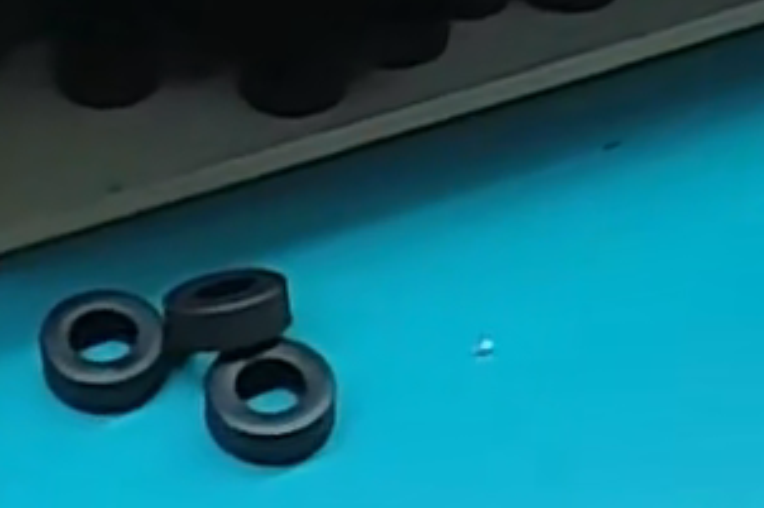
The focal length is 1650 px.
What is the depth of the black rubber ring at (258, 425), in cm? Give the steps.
Edge pixels: (203, 402), (336, 402)
True size: about 3.8 cm
Apparent size = 336 - 203 = 133 px
Depth = focal length * true size / apparent size = 1650 * 3.8 / 133 = 47.1 cm
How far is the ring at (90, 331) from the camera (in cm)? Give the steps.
Edge pixels: (39, 352), (165, 352)
True size: about 3.7 cm
Apparent size = 165 - 39 = 126 px
Depth = focal length * true size / apparent size = 1650 * 3.7 / 126 = 48.5 cm
